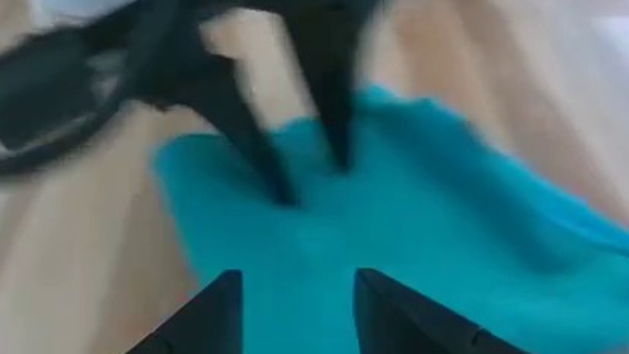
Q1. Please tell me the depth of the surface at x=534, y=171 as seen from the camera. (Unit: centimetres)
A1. around 24.0 cm

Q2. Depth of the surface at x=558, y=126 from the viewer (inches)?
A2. around 10.4 in

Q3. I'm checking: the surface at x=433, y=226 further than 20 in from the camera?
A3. nope

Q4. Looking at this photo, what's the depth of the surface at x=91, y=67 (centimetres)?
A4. around 12.6 cm

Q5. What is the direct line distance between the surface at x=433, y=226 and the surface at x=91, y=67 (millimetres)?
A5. around 143 mm

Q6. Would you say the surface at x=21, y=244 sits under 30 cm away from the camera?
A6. yep

